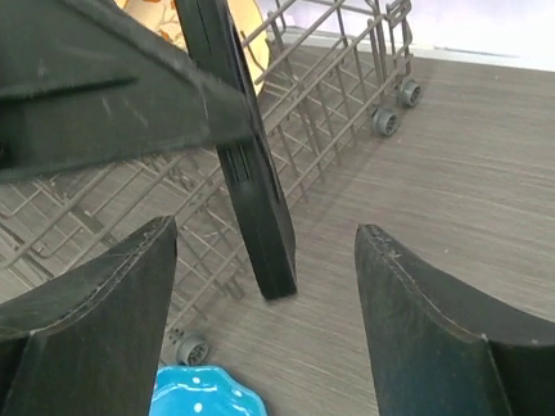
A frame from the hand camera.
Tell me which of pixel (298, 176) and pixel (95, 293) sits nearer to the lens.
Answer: It's pixel (95, 293).
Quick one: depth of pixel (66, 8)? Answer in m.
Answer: 0.132 m, roughly.
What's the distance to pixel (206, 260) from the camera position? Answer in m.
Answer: 0.566 m, roughly.
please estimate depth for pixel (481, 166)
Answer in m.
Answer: The camera is 0.531 m from pixel (481, 166).
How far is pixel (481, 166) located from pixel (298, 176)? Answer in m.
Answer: They're about 0.198 m apart.
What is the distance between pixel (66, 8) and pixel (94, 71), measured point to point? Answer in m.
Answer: 0.018 m or so.
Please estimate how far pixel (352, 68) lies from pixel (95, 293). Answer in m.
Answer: I'd say 0.628 m.
